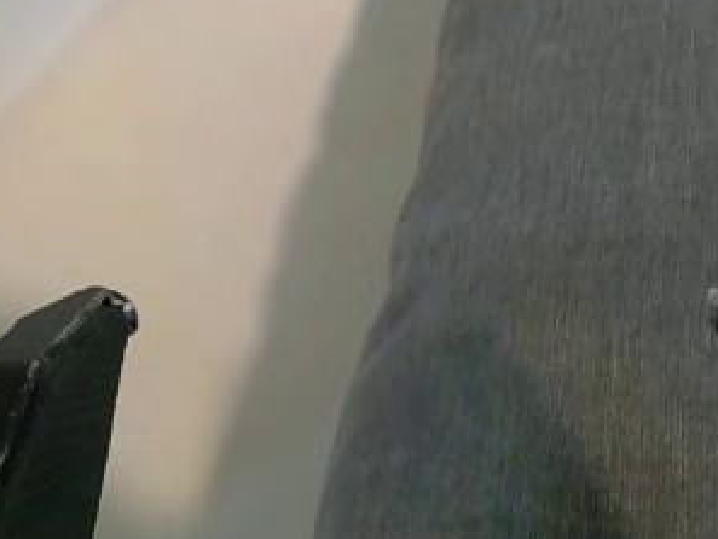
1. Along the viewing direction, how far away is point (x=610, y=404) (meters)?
0.162 meters
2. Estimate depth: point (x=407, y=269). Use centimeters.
20.2 centimeters
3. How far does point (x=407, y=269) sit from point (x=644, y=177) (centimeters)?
5.0 centimeters
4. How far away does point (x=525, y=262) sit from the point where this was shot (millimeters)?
181 millimeters
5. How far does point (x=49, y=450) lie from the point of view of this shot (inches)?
3.4 inches
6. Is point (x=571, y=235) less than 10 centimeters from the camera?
No
